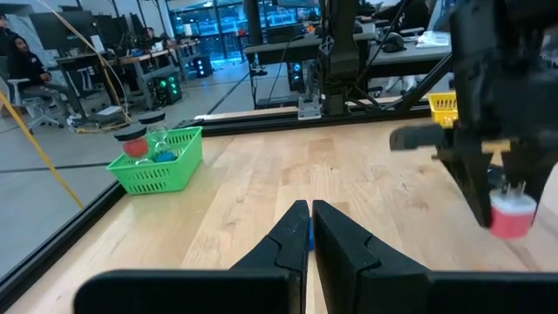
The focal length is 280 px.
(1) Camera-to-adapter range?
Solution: Approx. 24 centimeters.
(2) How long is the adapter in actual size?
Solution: Approx. 4 centimeters.
